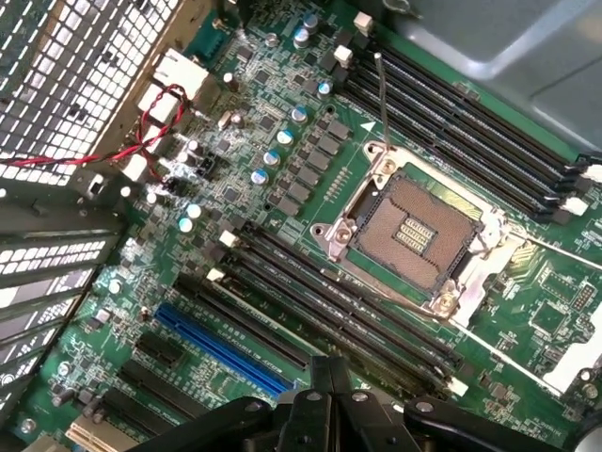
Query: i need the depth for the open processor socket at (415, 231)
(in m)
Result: It's roughly 0.214 m from the lens.
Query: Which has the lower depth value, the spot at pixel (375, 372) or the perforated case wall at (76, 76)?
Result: Looks like the perforated case wall at (76, 76).
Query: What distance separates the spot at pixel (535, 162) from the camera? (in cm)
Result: Estimated at 20.9 cm.
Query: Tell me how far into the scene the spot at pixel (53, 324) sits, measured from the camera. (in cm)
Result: 20.7 cm.
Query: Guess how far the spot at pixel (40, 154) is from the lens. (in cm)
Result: It's roughly 15.3 cm from the lens.
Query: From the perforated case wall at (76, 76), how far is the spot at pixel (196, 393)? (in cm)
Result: It comes to 17.6 cm.
